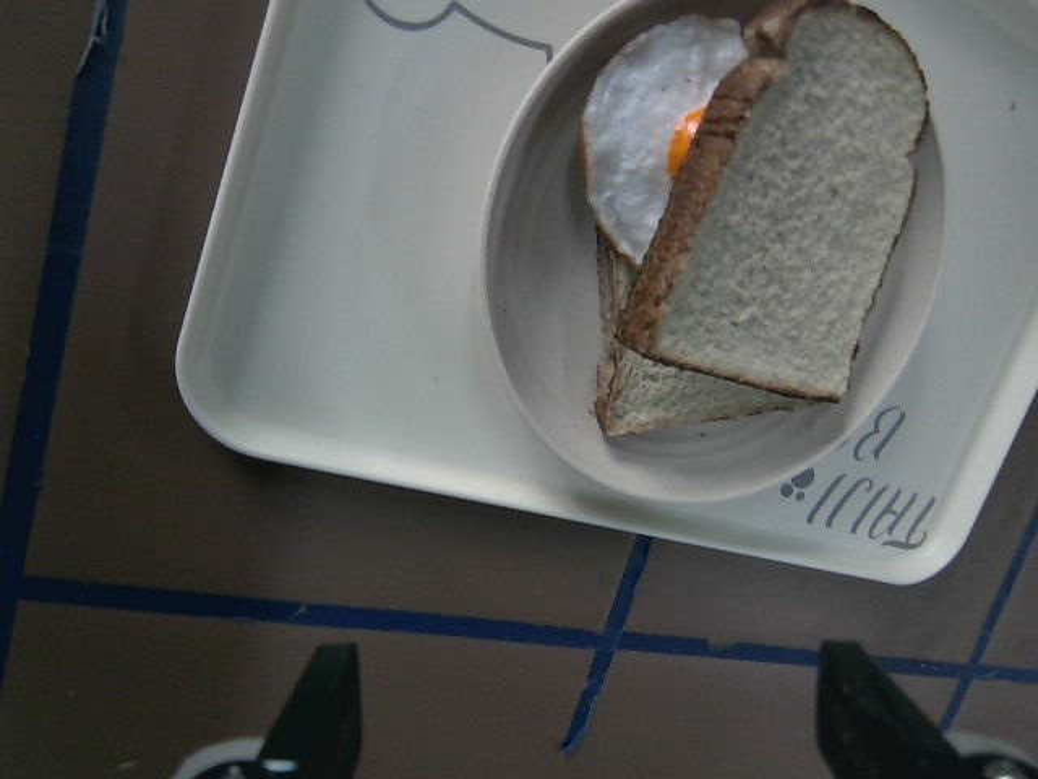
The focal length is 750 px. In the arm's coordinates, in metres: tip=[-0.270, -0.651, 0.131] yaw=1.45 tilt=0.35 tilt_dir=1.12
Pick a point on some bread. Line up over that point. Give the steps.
Bread: pixel (784, 218)
Where the gripper would land: (439, 466)
Gap right in the image ≈ 0.115 m
Gap up in the image ≈ 0.091 m
Image right, in the arm's axes = (cos(yaw), sin(yaw)) = (cos(1.45), sin(1.45)) = (0.121, 0.993)
Image up, in the arm's axes = (-sin(yaw), cos(yaw)) = (-0.993, 0.121)
Move = gap right * image right + gap up * image up = 0.115 * (0.121, 0.993) + 0.091 * (-0.993, 0.121) = (-0.076, 0.125) m
Goal = tip + move = (-0.270, -0.651) + (-0.076, 0.125) = (-0.346, -0.526) m
Distance to move = sqrt((-0.076)^2 + 0.125^2) = 0.146 m
Lined up before moving (within 0.02 m)? 0.146 >= 0.02, so no
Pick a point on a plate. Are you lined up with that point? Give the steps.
Plate: pixel (539, 223)
Where the gripper would land: (439, 466)
Gap right in the image ≈ 0.040 m
Gap up in the image ≈ 0.091 m
Image right, in the arm's axes = (cos(yaw), sin(yaw)) = (cos(1.45), sin(1.45)) = (0.121, 0.993)
Image up, in the arm's axes = (-sin(yaw), cos(yaw)) = (-0.993, 0.121)
Move = gap right * image right + gap up * image up = 0.040 * (0.121, 0.993) + 0.091 * (-0.993, 0.121) = (-0.086, 0.051) m
Goal = tip + move = (-0.270, -0.651) + (-0.086, 0.051) = (-0.356, -0.600) m
Distance to move = sqrt((-0.086)^2 + 0.051^2) = 0.100 m
Lined up (within 0.02 m)? 0.100 >= 0.02, so no
